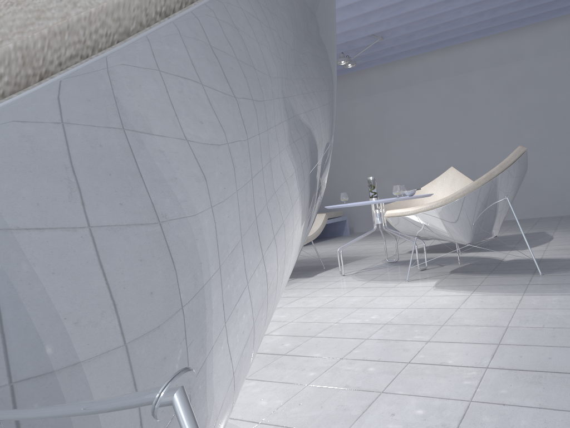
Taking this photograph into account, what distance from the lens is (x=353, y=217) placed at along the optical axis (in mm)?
8094

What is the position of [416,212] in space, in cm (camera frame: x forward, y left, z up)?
(292, -78, 1)

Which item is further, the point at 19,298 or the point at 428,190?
the point at 428,190

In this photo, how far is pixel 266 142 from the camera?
29cm

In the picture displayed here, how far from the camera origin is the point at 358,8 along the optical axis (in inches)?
202

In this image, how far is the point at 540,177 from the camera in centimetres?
663

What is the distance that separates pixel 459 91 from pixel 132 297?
7.53 m

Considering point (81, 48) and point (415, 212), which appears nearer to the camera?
point (81, 48)

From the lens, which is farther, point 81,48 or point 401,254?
point 401,254

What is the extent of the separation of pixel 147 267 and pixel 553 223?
6.31 meters

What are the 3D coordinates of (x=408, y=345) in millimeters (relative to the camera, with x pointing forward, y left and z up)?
(1864, -468, -495)

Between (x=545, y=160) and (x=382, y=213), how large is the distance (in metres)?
4.01

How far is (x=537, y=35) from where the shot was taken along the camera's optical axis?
6524 millimetres

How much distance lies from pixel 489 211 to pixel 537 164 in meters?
4.36

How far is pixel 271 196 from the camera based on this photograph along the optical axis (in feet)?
1.10

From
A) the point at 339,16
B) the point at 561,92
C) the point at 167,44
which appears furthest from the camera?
the point at 561,92

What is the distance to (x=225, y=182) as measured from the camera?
0.27m

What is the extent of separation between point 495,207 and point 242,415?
214 cm

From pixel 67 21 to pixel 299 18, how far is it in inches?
5.3

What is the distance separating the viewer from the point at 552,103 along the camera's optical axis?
6495 millimetres

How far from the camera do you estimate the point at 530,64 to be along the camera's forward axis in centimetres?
659

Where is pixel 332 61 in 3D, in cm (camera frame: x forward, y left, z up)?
(33, -3, 10)

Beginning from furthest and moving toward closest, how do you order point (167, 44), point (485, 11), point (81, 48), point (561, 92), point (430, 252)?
point (561, 92), point (485, 11), point (430, 252), point (167, 44), point (81, 48)
